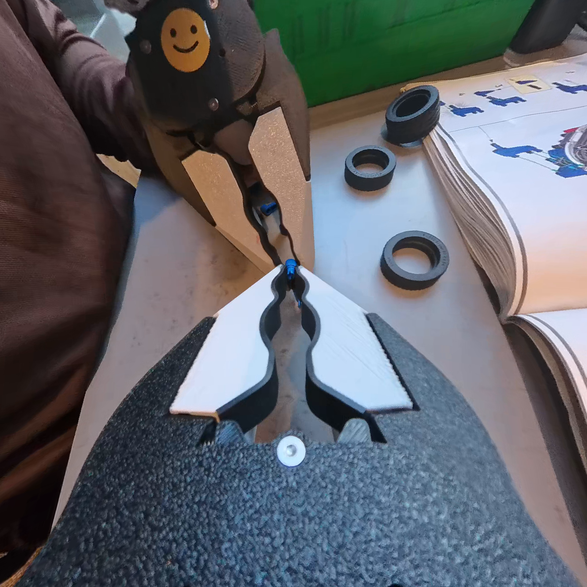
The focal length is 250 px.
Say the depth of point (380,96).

272 millimetres

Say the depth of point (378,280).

180 millimetres

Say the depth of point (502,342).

151 millimetres

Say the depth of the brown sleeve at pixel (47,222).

165 millimetres

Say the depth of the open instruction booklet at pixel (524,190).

154 millimetres

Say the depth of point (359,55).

244 millimetres

